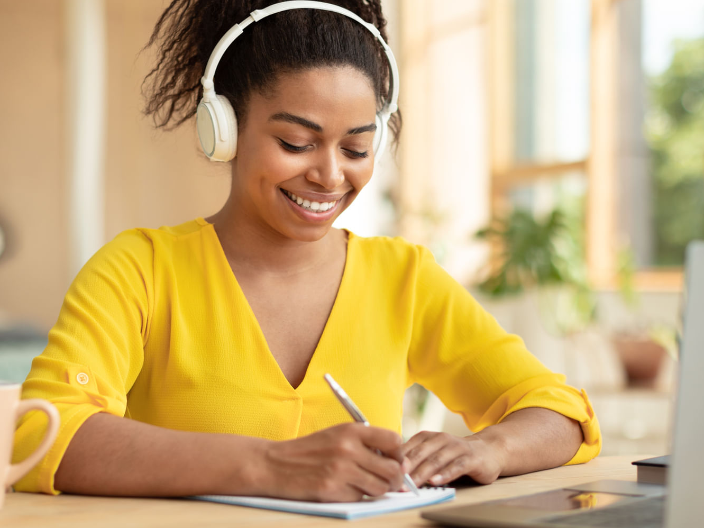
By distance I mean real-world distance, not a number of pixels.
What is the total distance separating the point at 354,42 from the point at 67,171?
5008 mm

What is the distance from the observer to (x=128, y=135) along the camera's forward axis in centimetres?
623

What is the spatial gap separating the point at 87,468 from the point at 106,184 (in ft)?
17.9

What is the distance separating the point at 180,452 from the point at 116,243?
43 cm

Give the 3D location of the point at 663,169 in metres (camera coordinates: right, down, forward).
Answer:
(1.55, -0.47, 5.09)

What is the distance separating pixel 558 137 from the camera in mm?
5977

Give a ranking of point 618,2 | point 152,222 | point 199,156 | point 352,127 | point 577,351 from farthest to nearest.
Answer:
point 152,222
point 618,2
point 577,351
point 199,156
point 352,127

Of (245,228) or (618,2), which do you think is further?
(618,2)

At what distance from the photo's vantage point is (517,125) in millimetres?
6374

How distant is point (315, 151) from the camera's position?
4.33ft

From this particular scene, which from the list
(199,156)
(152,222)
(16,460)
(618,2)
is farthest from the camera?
(152,222)

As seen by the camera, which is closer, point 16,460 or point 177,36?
point 16,460

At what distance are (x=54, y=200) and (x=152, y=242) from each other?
512 centimetres

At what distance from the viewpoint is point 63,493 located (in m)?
1.03

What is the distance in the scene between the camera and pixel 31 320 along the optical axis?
6129 millimetres

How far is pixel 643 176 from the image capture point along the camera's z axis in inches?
206

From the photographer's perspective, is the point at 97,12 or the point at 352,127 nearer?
the point at 352,127

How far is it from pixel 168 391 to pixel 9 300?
5.28 metres

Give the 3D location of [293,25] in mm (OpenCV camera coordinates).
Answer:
(-77, -318, 1353)

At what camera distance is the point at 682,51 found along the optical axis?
16.1 ft

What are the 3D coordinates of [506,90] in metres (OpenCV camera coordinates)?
(0.97, -1.09, 6.43)

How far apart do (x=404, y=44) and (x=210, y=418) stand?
253 inches

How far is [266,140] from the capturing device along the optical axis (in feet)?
4.34
